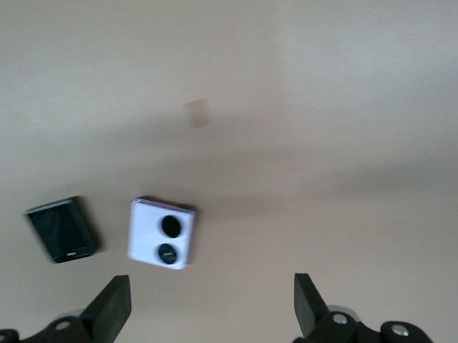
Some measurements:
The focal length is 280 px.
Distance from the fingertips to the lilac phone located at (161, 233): 20.0 centimeters.
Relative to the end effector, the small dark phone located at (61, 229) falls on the left.
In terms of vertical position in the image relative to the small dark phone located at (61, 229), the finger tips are further down.
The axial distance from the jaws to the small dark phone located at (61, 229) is 20.0 centimeters.
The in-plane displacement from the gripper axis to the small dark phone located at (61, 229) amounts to 21.6 centimeters left and 2.8 centimeters down.
